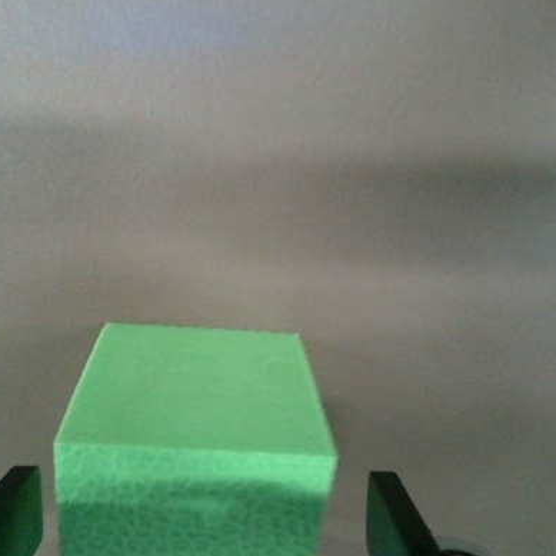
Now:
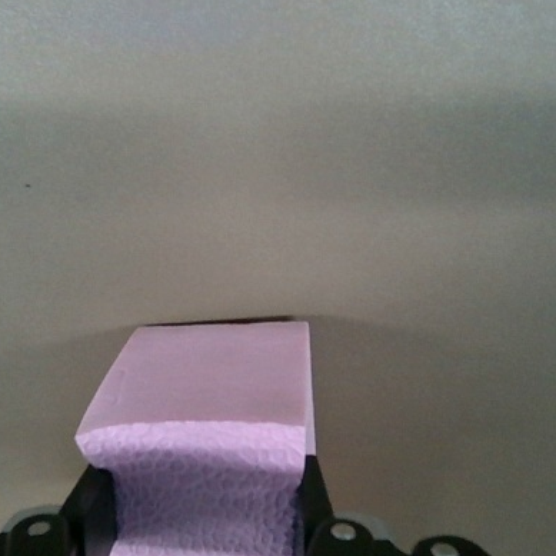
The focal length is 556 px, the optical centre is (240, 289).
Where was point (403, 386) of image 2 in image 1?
[409, 72]
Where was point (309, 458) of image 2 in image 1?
on the gripper
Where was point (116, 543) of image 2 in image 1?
moved
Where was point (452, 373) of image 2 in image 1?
[477, 57]
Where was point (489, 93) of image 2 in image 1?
out of view
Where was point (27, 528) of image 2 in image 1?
on the gripper
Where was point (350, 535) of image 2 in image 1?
on the gripper
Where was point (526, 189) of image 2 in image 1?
out of view
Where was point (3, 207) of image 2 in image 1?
out of view
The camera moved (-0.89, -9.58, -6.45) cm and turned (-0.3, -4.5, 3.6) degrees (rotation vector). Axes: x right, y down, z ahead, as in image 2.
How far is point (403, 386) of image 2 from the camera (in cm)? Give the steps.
Match in image 1: (409, 72)
Lens distortion: small
With the camera's turn undone = (409, 72) rotated by (0.3, 4.5, -3.6) degrees = (444, 51)
Shift in y = 51 - 386 = -335 px
Pixels from centre = 51 - 289 = -238 px
Depth = (focal length * move down - pixels from centre * move ahead) / shift = (556 * (-9.58) - (-238) * (-6.45)) / (-335) = (-5326.48 - 1535.1) / (-335) = -6861.58 / (-335) = 20.5 cm
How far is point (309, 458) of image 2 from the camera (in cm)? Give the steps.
Match in image 1: it moves with the camera, so can't triangulate
Depth: about 15.2 cm
